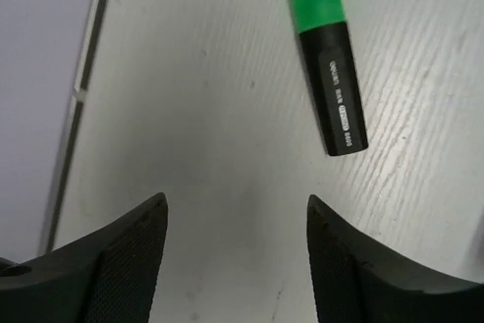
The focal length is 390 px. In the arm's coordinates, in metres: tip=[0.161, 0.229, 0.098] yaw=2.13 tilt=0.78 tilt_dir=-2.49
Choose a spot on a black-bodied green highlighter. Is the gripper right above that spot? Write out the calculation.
Black-bodied green highlighter: at (328, 56)
Spot straight below the gripper: (254, 170)
Offset right in the image: about 0.041 m
Offset up in the image: about 0.067 m
Image right, in the arm's axes = (cos(yaw), sin(yaw)) = (cos(2.13), sin(2.13)) = (-0.531, 0.848)
Image up, in the arm's axes = (-sin(yaw), cos(yaw)) = (-0.848, -0.531)
Move = offset right * image right + offset up * image up = 0.041 * (-0.531, 0.848) + 0.067 * (-0.848, -0.531) = (-0.079, -0.001) m
Target = tip + move = (0.161, 0.229) + (-0.079, -0.001) = (0.082, 0.228) m
Distance to move = sqrt((-0.079)^2 + (-0.001)^2) = 0.079 m
Lined up (within 0.02 m)? 0.079 >= 0.02, so no
